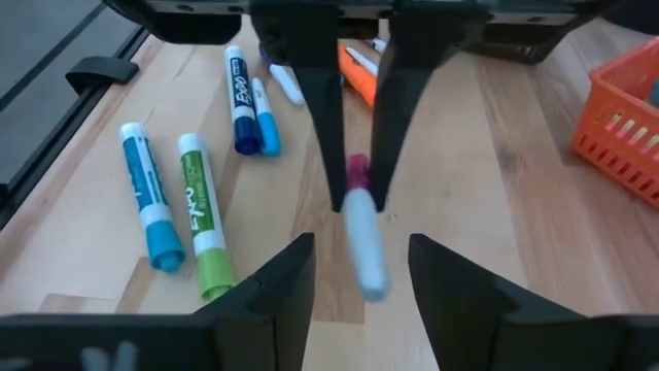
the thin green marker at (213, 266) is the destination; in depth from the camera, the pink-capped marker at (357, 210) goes farther
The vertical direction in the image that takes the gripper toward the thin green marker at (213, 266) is down.
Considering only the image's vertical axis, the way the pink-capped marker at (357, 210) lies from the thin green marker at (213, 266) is up.
